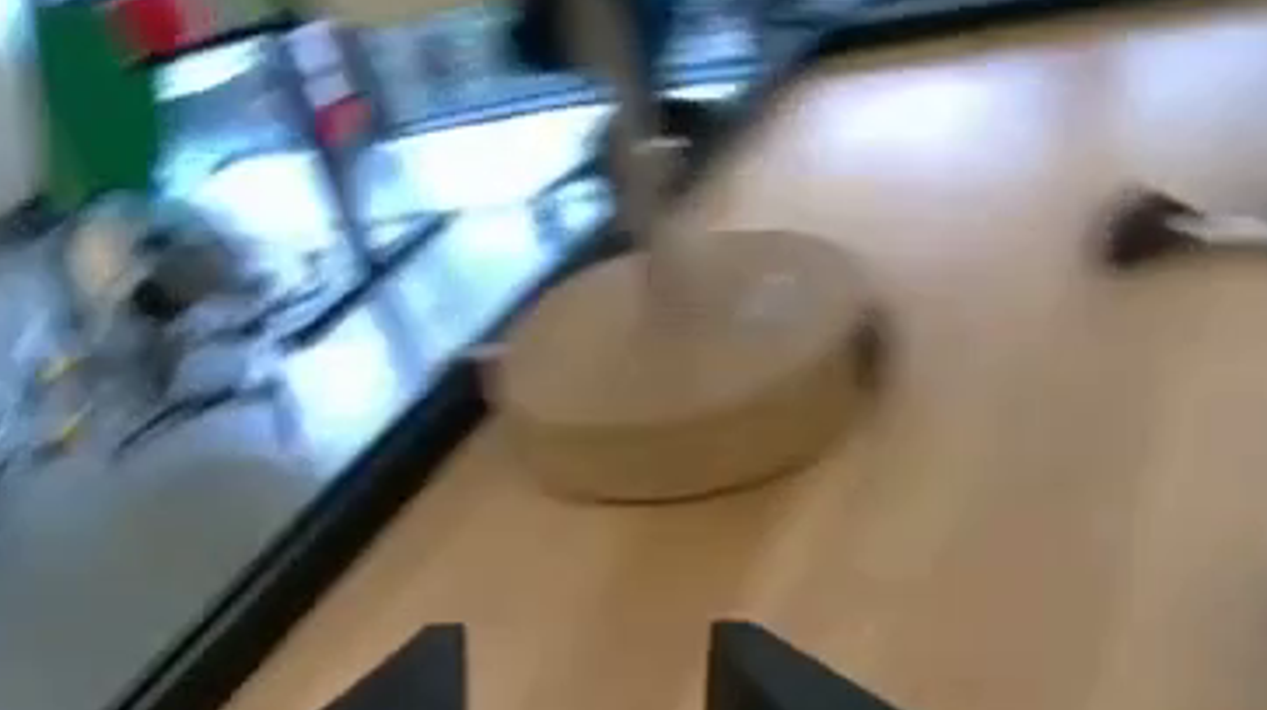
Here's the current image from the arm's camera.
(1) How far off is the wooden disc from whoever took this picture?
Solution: The depth is 35.5 cm.
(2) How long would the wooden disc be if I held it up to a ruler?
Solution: It measures roughly 13.4 cm.
